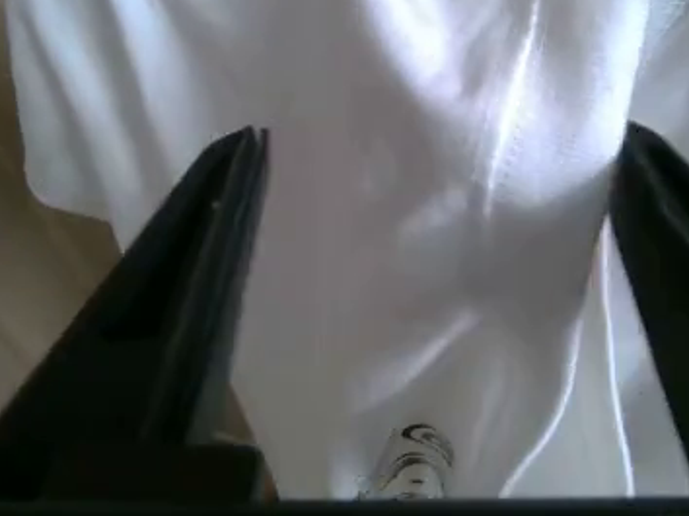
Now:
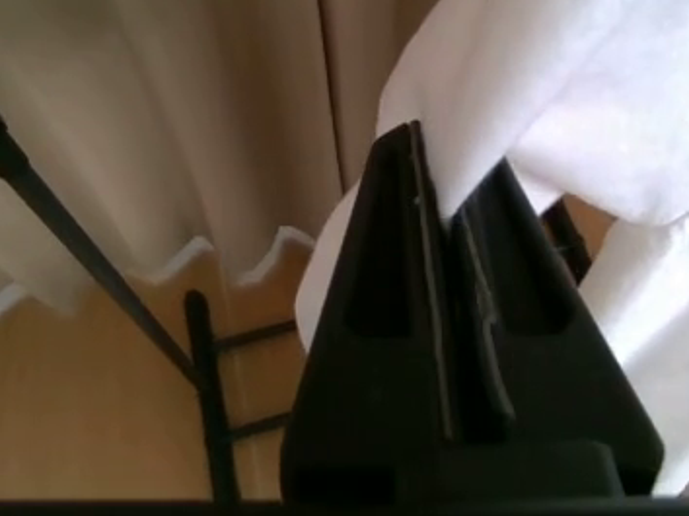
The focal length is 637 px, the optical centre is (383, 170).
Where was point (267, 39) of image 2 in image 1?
[104, 261]
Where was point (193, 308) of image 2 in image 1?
out of view
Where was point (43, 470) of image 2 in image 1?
out of view
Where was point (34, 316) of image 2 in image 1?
out of view
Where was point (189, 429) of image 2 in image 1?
out of view
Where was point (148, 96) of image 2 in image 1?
out of view
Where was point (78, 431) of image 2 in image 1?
out of view
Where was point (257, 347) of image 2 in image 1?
out of view
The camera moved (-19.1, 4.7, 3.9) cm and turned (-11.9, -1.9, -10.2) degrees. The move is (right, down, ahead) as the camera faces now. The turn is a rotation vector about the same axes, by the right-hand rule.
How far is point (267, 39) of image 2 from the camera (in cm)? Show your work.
In image 1: (104, 261)
Lens distortion: small
With the camera's turn undone = (104, 261) rotated by (11.9, 1.9, 10.2) degrees = (129, 80)
Shift in x = 129 - 267 = -138 px
Pixels from centre = 129 - 383 = -254 px
Depth = (focal length × move right - pixels from centre × move ahead) / shift = (637 × (-19.1) - (-254) × 3.9) / (-138) = (-12166.7 - (-990.6)) / (-138) = -11176.1 / (-138) = 81.0 cm
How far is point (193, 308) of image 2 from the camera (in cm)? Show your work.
In image 1: out of view, so can't triangulate
Depth ≈ 122.4 cm
